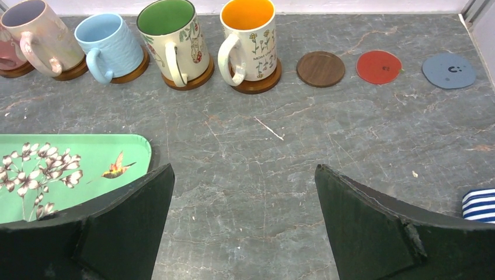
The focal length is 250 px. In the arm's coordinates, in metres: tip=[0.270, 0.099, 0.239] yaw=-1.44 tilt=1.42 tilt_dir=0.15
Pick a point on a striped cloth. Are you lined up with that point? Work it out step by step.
Striped cloth: pixel (478, 199)
Where the gripper would land if it went straight down: (264, 237)
Offset right in the picture ~ 0.277 m
Offset up in the picture ~ 0.037 m
Picture right, in the arm's axes = (cos(yaw), sin(yaw)) = (cos(-1.44), sin(-1.44)) = (0.130, -0.991)
Picture up, in the arm's axes = (-sin(yaw), cos(yaw)) = (0.991, 0.130)
Move = offset right * picture right + offset up * picture up = 0.277 * (0.130, -0.991) + 0.037 * (0.991, 0.130) = (0.073, -0.270) m
New position = tip + move = (0.270, 0.099) + (0.073, -0.270) = (0.343, -0.171) m
Length of the move = sqrt(0.073**2 + (-0.270)**2) = 0.280 m
Lined up (within 0.02 m)? 0.280 >= 0.02, so no
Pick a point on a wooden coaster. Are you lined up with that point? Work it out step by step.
Wooden coaster: pixel (320, 69)
Where the gripper would land if it went straight down: (264, 237)
Offset right in the picture ~ 0.118 m
Offset up in the picture ~ 0.297 m
Picture right, in the arm's axes = (cos(yaw), sin(yaw)) = (cos(-1.44), sin(-1.44)) = (0.130, -0.991)
Picture up, in the arm's axes = (-sin(yaw), cos(yaw)) = (0.991, 0.130)
Move = offset right * picture right + offset up * picture up = 0.118 * (0.130, -0.991) + 0.297 * (0.991, 0.130) = (0.310, -0.078) m
New position = tip + move = (0.270, 0.099) + (0.310, -0.078) = (0.580, 0.021) m
Length of the move = sqrt(0.310**2 + (-0.078)**2) = 0.320 m
Lined up (within 0.02 m)? 0.320 >= 0.02, so no
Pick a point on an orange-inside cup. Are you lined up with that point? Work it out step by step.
Orange-inside cup: pixel (246, 14)
Where the gripper would land if it went straight down: (264, 237)
Offset right in the picture ~ -0.012 m
Offset up in the picture ~ 0.331 m
Picture right, in the arm's axes = (cos(yaw), sin(yaw)) = (cos(-1.44), sin(-1.44)) = (0.130, -0.991)
Picture up, in the arm's axes = (-sin(yaw), cos(yaw)) = (0.991, 0.130)
Move = offset right * picture right + offset up * picture up = -0.012 * (0.130, -0.991) + 0.331 * (0.991, 0.130) = (0.326, 0.055) m
New position = tip + move = (0.270, 0.099) + (0.326, 0.055) = (0.596, 0.154) m
Length of the move = sqrt(0.326**2 + 0.055**2) = 0.331 m
Lined up (within 0.02 m)? 0.331 >= 0.02, so no
